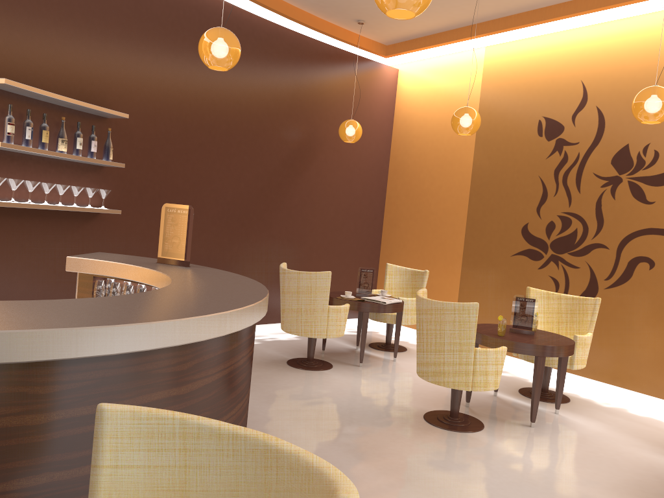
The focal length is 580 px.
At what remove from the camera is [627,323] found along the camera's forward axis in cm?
581

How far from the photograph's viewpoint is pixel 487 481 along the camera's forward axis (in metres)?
3.55

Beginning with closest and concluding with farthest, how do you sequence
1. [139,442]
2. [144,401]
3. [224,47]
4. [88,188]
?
[139,442]
[144,401]
[224,47]
[88,188]

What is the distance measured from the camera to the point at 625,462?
4076 mm

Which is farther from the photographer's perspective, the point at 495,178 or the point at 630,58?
the point at 495,178

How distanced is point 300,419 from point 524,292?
3.54 meters

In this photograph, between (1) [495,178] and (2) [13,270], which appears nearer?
(2) [13,270]

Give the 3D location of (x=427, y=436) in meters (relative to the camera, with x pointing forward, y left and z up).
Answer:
(4.22, -0.70, -1.37)

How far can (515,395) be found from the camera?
18.1ft

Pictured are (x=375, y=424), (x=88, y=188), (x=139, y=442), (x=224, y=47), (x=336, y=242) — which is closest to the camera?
(x=139, y=442)

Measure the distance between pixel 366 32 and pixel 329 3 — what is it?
3.26 feet

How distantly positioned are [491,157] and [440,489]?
15.5 ft

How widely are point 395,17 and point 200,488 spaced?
7.51ft

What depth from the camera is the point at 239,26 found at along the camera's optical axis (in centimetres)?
655

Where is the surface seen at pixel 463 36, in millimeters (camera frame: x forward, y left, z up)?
(7009, -1600, 2588)

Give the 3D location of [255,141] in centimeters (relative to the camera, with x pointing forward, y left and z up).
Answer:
(691, 92, 130)

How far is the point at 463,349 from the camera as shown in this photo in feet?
13.8

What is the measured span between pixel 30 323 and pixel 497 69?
21.6 feet

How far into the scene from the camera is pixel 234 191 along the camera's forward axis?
6749mm

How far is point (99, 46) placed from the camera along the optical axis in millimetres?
5125

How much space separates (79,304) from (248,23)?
527 cm

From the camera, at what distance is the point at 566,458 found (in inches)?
160

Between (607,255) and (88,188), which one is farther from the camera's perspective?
(607,255)
